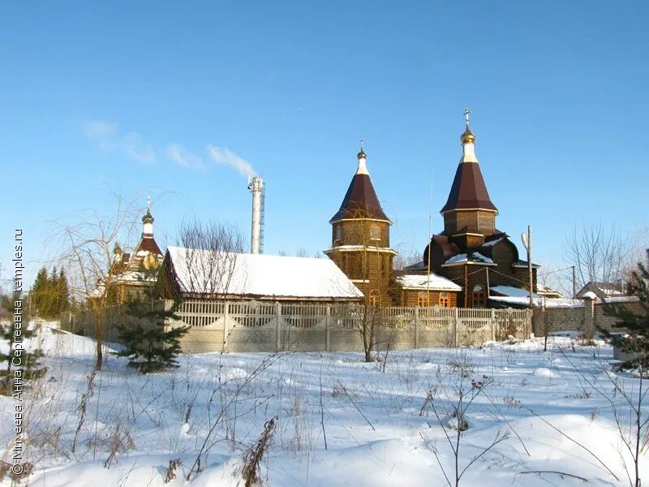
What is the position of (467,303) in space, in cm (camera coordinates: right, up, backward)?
(962, -406, -3959)

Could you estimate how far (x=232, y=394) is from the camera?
792 cm

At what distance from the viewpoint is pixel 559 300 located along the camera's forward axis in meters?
37.4

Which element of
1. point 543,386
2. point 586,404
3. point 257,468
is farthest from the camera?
point 543,386

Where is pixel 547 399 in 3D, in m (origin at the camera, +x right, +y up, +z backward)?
(2.87, -2.01, -7.59)

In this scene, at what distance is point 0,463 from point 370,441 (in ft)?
9.21

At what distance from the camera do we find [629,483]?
395 cm

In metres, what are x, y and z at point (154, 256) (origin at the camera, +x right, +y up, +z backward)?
(-3.76, -0.30, -13.02)

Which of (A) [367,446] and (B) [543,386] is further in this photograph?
(B) [543,386]

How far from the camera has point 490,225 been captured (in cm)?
4366

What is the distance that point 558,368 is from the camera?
12.0m

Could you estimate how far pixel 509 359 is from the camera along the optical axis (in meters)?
14.8

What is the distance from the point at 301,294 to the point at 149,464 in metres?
19.9

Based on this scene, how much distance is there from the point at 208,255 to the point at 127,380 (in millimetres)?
15345

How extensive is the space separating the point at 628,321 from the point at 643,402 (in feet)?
13.1

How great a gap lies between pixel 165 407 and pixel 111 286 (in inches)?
198

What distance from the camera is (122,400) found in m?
7.64

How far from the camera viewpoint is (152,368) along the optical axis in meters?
11.1

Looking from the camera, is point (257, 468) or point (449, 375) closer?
point (257, 468)

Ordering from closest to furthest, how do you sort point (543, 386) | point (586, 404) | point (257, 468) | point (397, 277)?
1. point (257, 468)
2. point (586, 404)
3. point (543, 386)
4. point (397, 277)

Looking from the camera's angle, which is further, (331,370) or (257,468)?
(331,370)

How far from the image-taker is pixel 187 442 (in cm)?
521

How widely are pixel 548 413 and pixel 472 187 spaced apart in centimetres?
3899
